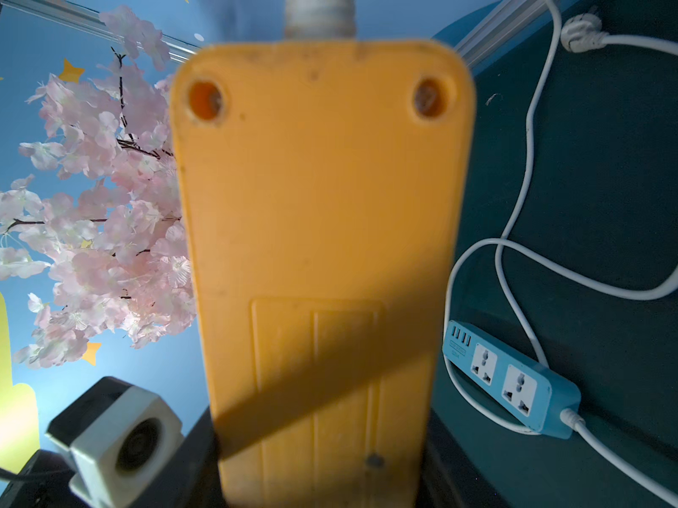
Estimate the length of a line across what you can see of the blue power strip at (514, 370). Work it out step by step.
True size ≈ 5.5 cm
Opposite edges: (497, 400), (524, 354)
Apparent size = sqrt((524 - 497)^2 + (400 - 354)^2) = 53 px
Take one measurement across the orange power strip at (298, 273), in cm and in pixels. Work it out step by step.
True size ≈ 5.5 cm
Opposite edges: (193, 273), (449, 273)
Apparent size = 449 - 193 = 256 px
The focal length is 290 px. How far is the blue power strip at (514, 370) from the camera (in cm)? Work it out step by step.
Depth = focal length * true size / apparent size = 290 * 5.5 / 53 = 30.1 cm
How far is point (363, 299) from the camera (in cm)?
6.2
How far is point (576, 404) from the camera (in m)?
0.256
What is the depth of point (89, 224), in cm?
34.3
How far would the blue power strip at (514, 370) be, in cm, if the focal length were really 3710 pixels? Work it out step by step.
Depth = focal length * true size / apparent size = 3710 * 5.5 / 53 = 385.0 cm
